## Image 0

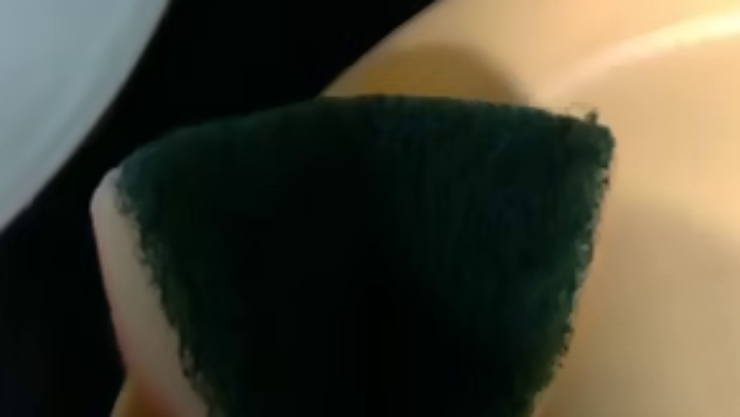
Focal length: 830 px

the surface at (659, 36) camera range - 111 mm
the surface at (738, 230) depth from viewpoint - 109 mm
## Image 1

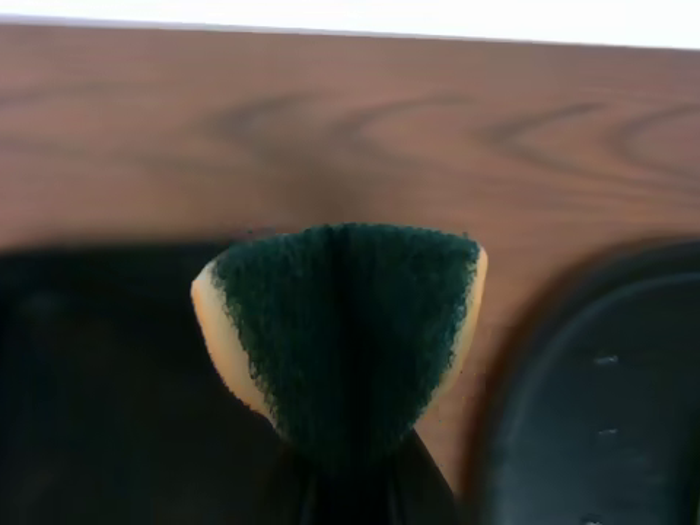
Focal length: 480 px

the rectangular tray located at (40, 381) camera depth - 250 mm
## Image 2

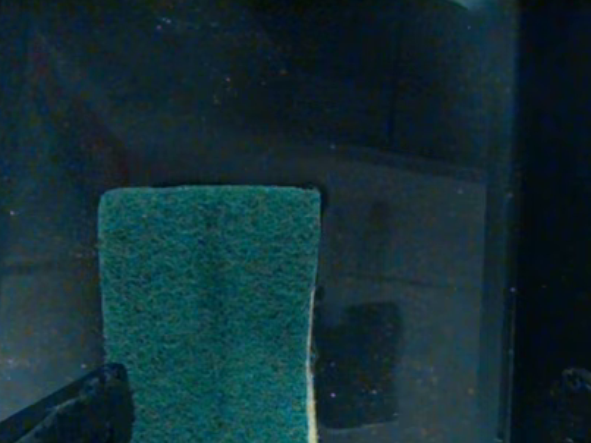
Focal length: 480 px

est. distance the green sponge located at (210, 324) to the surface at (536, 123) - 123 mm
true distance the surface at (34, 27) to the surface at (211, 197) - 83 mm
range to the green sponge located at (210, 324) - 125 mm
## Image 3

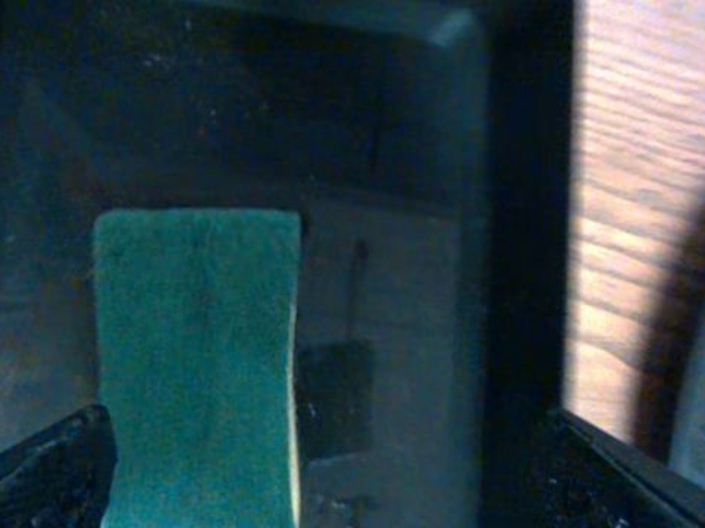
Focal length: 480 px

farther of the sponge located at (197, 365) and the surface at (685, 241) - The surface at (685, 241)
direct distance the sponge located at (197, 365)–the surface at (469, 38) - 153 mm
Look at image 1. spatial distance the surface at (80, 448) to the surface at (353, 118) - 264 mm
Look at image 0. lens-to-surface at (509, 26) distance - 106 mm
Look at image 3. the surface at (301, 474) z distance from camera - 159 mm
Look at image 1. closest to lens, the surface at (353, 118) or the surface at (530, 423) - The surface at (530, 423)
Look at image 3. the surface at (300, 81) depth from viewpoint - 169 mm
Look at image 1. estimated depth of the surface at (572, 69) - 386 mm
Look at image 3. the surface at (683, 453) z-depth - 177 mm
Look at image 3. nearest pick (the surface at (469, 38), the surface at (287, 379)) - The surface at (287, 379)
